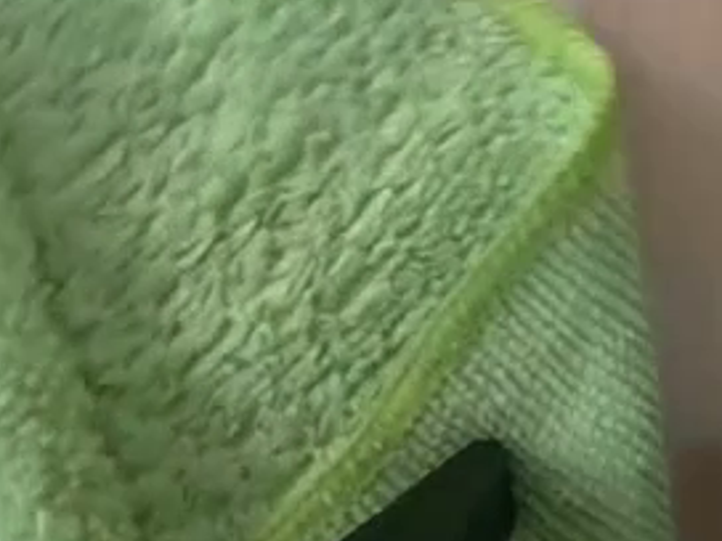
[request] How far into the scene is the spot at (x=688, y=449), counting from the camera?
[reply] 8.9 centimetres
[request] closest to cam between the spot at (x=635, y=338) and the spot at (x=86, y=163)?
[reply] The spot at (x=635, y=338)
[request] In this picture, how far from the camera is the spot at (x=407, y=173)?
[reply] 10.3 centimetres
